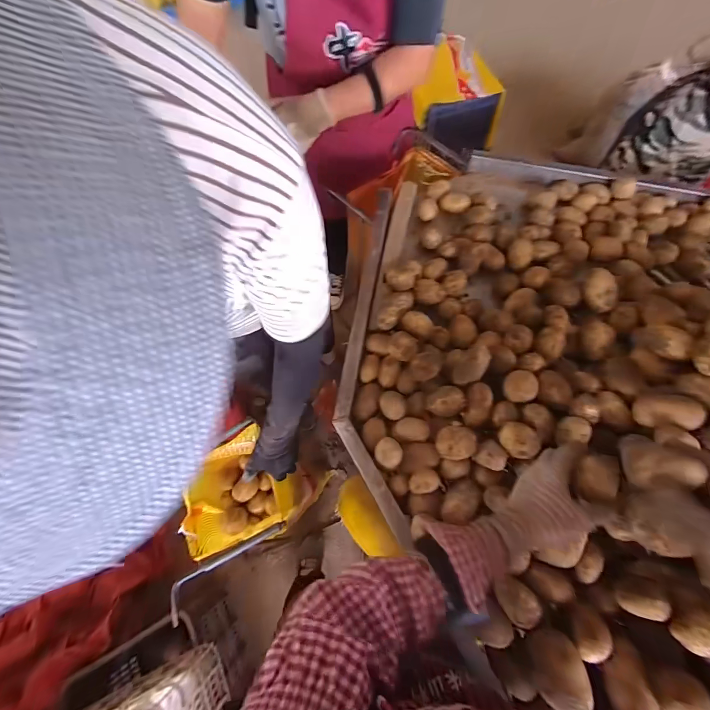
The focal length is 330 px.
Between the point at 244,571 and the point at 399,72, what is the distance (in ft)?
5.030

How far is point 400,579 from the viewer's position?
319 mm

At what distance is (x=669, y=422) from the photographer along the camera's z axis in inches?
17.39

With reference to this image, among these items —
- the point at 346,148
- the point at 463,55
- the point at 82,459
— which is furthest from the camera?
the point at 463,55

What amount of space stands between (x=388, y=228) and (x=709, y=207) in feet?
2.156

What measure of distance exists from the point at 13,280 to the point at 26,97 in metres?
0.055

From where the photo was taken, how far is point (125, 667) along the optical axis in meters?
1.119

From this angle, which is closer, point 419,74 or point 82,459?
point 82,459

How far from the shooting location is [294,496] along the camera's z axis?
925mm

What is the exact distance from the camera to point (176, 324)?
13.0 centimetres

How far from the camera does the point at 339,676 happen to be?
0.242 meters

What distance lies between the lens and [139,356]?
0.405ft

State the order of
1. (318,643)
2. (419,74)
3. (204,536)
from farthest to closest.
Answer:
(204,536), (419,74), (318,643)

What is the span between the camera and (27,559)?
127 mm

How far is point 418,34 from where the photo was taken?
0.607 metres

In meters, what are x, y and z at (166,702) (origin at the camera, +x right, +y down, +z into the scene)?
(-0.384, 0.706, 0.676)

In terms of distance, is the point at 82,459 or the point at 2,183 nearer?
the point at 2,183

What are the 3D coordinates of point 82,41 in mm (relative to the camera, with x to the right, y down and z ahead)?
(-92, -106, 113)

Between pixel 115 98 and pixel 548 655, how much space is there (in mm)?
599

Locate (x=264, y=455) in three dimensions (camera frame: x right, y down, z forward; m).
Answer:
(-0.165, 0.183, 0.605)

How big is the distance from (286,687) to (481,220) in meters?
0.824

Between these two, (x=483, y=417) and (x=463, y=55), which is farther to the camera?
(x=463, y=55)

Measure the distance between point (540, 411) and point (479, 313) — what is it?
0.230 meters
